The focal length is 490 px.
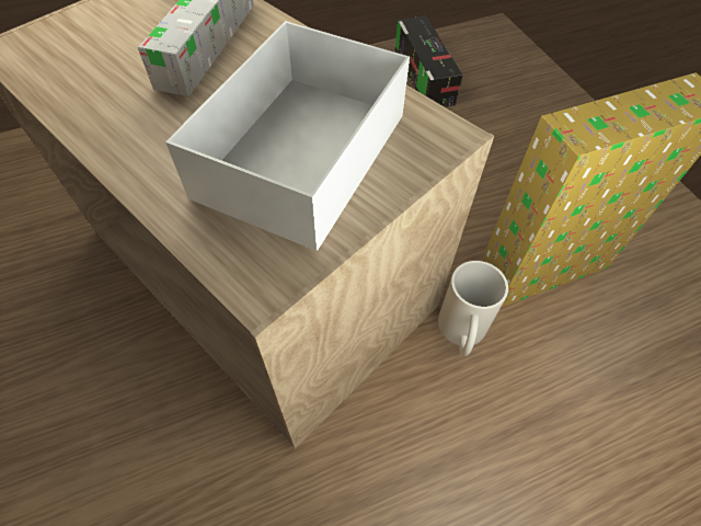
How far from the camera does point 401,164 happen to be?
429mm

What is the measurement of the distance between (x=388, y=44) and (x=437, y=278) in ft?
2.229

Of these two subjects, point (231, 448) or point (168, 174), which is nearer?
point (168, 174)

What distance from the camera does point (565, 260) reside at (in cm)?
66.4

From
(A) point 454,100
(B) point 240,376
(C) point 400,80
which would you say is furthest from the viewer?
(A) point 454,100

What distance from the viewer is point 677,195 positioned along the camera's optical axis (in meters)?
0.842

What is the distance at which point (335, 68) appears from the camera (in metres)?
0.454

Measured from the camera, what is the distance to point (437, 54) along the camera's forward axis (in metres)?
0.942

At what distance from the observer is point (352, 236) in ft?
1.266

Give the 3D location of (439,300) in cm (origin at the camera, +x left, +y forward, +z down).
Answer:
(-12.8, 70.6, 5.4)

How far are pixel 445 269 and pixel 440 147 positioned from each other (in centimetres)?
21.1

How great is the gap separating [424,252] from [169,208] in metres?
0.251

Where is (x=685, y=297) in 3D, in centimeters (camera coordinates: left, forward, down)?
(-49.8, 73.0, 5.1)

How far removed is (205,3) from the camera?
484 mm

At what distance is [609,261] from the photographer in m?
0.735

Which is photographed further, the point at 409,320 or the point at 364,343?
the point at 409,320

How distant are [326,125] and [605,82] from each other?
2560 mm
